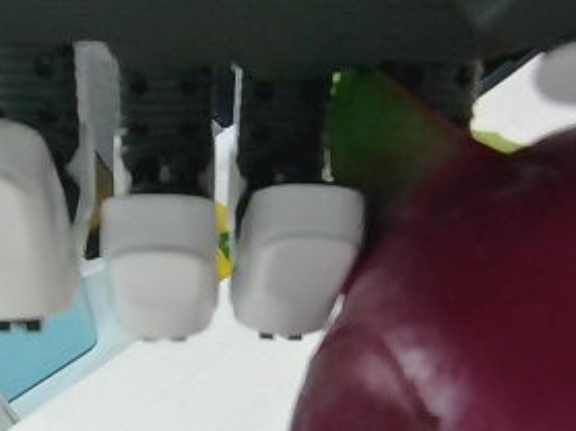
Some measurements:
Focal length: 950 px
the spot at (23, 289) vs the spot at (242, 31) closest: the spot at (242, 31)
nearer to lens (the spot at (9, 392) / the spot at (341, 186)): the spot at (341, 186)
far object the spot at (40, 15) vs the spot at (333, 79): the spot at (333, 79)
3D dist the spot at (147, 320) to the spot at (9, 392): 0.622 meters
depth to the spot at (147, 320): 0.144 meters
